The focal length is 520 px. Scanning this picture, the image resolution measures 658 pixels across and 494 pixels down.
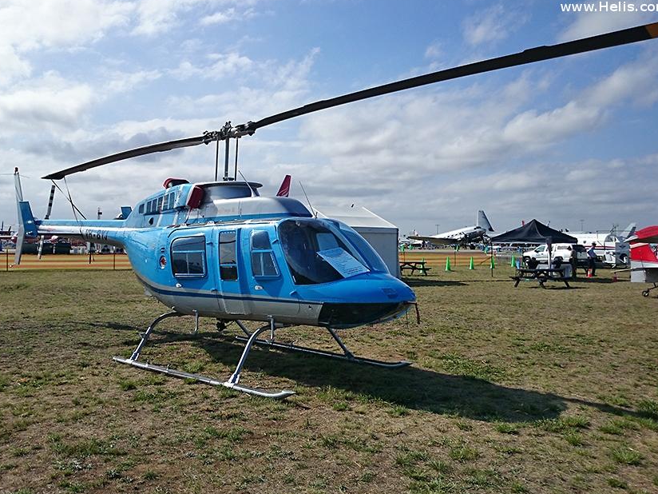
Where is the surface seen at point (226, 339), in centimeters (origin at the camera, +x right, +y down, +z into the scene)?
(-200, 180, 1014)

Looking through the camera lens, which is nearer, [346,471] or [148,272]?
[346,471]

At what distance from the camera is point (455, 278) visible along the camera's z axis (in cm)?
2745

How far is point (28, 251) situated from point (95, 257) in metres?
8.71

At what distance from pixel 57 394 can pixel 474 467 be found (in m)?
5.08

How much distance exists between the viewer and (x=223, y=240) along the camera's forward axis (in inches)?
299

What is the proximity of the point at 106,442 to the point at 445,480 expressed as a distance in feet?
10.3

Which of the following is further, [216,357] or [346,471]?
[216,357]

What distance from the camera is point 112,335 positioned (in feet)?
34.1

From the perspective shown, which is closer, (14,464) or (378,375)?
(14,464)

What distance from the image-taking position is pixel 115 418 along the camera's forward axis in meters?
5.65

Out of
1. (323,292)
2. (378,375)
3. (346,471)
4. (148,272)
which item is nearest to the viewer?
(346,471)

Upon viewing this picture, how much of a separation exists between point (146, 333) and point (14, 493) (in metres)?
4.63

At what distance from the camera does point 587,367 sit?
8.20 meters

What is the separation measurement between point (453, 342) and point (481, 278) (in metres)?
18.2

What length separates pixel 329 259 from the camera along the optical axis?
21.7ft

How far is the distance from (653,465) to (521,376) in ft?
10.1

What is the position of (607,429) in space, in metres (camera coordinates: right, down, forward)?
(2.91, 1.90, 5.38)

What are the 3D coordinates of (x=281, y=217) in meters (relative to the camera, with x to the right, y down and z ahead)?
(-0.65, -0.40, 7.14)

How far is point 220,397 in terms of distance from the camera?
640 cm

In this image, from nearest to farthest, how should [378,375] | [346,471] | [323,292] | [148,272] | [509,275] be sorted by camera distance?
1. [346,471]
2. [323,292]
3. [378,375]
4. [148,272]
5. [509,275]

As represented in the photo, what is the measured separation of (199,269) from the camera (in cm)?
791

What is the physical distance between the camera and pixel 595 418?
228 inches
